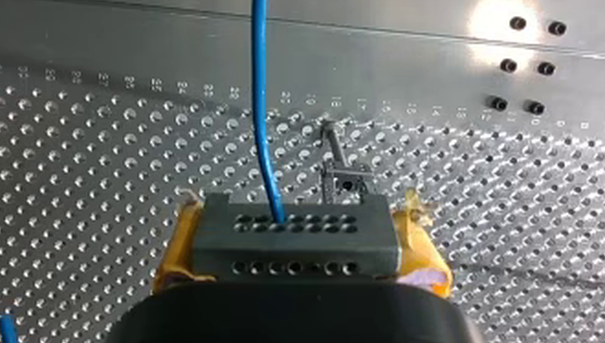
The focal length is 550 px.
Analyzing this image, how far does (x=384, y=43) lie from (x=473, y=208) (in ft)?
0.526

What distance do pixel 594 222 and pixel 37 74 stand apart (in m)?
0.471

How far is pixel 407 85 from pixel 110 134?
23.8cm

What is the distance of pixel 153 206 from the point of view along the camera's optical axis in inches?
18.07

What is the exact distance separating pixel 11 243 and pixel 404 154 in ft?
1.120

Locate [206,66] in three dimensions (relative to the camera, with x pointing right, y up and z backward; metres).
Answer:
(-0.074, 0.080, -0.422)

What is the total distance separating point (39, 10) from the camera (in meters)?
0.404

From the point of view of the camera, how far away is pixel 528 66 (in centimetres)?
43.0

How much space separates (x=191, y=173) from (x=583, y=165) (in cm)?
32.4

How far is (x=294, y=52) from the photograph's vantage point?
0.420 meters

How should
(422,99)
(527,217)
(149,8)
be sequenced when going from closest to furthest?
(149,8) → (422,99) → (527,217)

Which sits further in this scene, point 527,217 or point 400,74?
point 527,217

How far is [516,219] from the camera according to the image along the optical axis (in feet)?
1.551

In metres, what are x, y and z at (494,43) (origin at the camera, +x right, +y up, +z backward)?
(0.145, 0.097, -0.424)

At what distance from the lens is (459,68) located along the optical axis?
16.87 inches

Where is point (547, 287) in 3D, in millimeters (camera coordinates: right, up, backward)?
(220, -104, -496)

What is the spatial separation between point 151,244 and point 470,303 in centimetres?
29.1

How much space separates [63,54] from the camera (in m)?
0.415

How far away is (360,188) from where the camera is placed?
0.325 metres

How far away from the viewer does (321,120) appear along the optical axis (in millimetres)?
439

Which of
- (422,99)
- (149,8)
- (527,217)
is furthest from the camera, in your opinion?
(527,217)

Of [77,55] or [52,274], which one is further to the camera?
[52,274]

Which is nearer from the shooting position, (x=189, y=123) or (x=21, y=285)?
(x=189, y=123)
